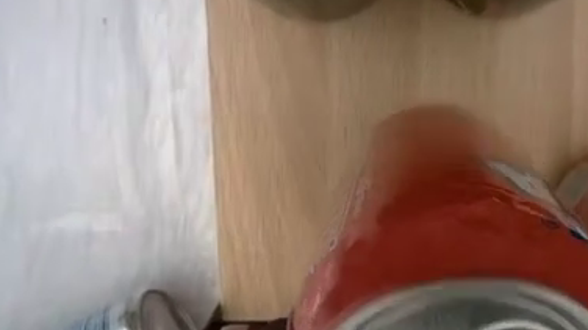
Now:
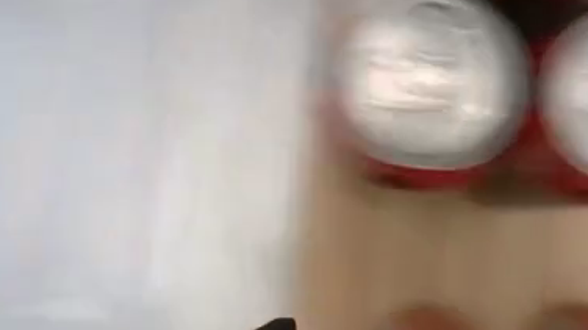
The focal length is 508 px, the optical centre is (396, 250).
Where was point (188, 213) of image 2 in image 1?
[87, 82]
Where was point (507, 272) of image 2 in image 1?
[514, 114]
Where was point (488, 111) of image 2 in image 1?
out of view
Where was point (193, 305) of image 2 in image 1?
[120, 201]
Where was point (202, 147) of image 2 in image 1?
out of view
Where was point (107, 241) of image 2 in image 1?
out of view
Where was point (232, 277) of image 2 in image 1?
[162, 161]
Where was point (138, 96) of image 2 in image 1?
out of view
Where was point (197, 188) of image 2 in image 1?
[92, 45]
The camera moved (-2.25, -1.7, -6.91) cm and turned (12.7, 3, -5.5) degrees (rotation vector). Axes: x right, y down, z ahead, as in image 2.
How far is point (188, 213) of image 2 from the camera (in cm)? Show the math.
Match in image 1: (87, 82)
Lens distortion: small
Corrected for the turn = (87, 82) rotated by (-12.7, -3, 5.5) degrees = (79, 168)
Disparity in x = 79 − 188 = -109 px
Pixels from centre = 79 − 396 = -317 px
Depth = (focal length × move right − pixels from centre × move ahead) / disparity = (508 × (-2.25) − (-317) × (-6.91)) / (-109) = (-1143 − 2190.47) / (-109) = -3333.47 / (-109) = 30.6 cm
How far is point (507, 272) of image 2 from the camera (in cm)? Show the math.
Match in image 1: (514, 114)
Lens distortion: small
Corrected for the turn = (514, 114) rotated by (-12.7, -3, 5.5) degrees = (490, 240)
Disparity in y = 240 − 272 = -32 px
Pixels from centre = 240 − 250 = -10 px
Depth = (focal length × move down − pixels from centre × move ahead) / disparity = (508 × (-1.7) − (-10) × (-6.91)) / (-32) = (-863.6 − 69.1) / (-32) = -932.7 / (-32) = 29.1 cm
